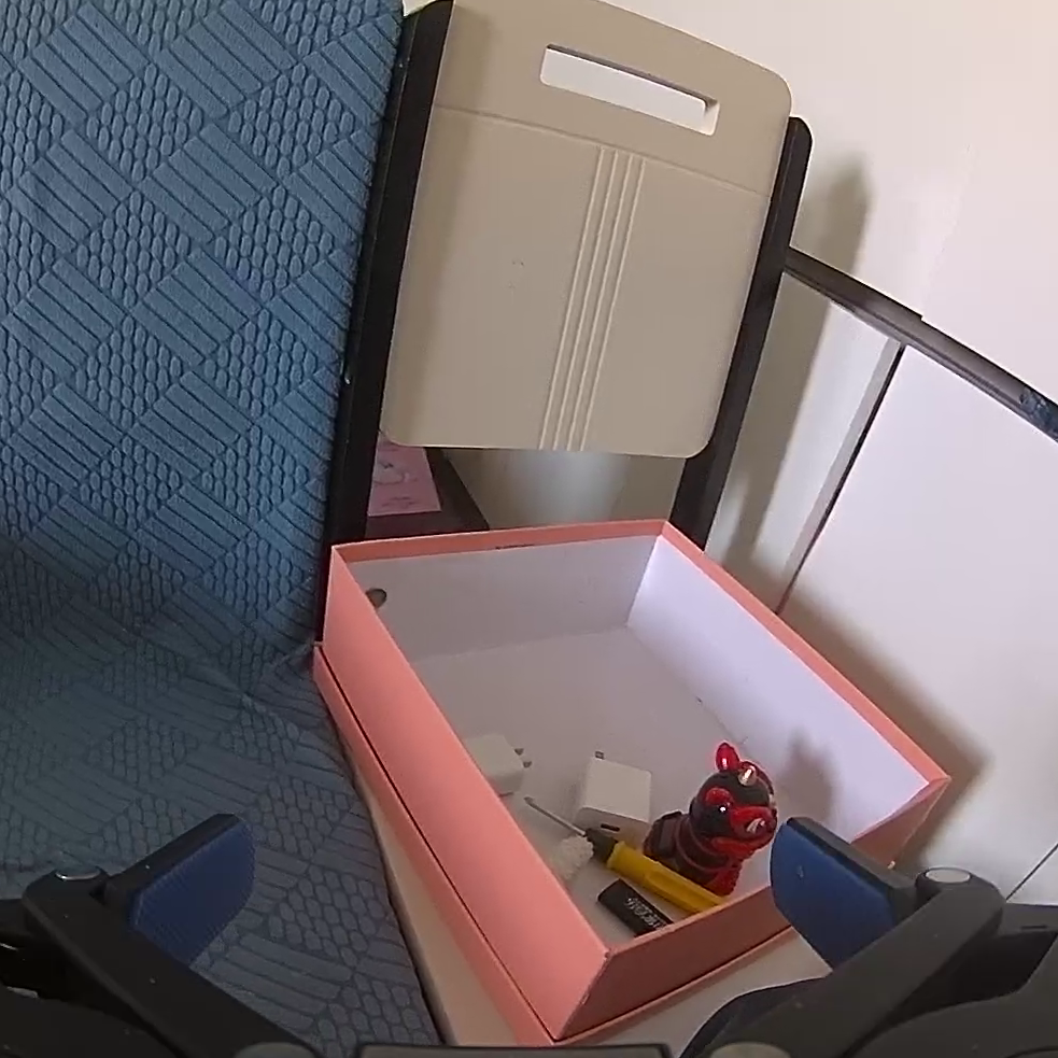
| est. distance the yellow-handled screwdriver at column 625, row 861 to the small white rectangular plastic block at column 614, row 803 | 4.4 cm |
| the small white rectangular plastic block at column 614, row 803 width estimate | 5.0 cm |
| camera-nearest of the pink cardboard box and the small white rectangular plastic block at column 614, row 803 | The small white rectangular plastic block |
